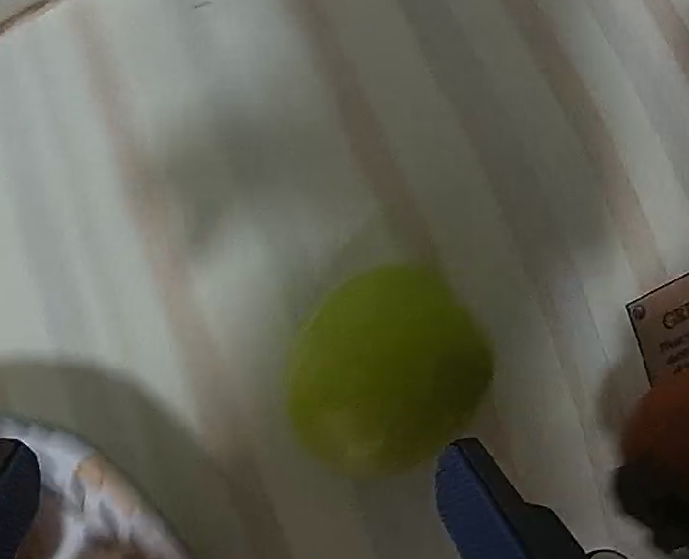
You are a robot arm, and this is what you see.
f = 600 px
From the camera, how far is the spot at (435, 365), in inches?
5.9 in
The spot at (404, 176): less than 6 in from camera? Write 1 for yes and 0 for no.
0
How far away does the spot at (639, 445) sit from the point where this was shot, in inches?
6.0 in
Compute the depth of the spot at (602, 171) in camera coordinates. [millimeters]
200 mm
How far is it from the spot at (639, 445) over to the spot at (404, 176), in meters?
0.116 m
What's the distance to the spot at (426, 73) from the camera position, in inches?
8.1 in
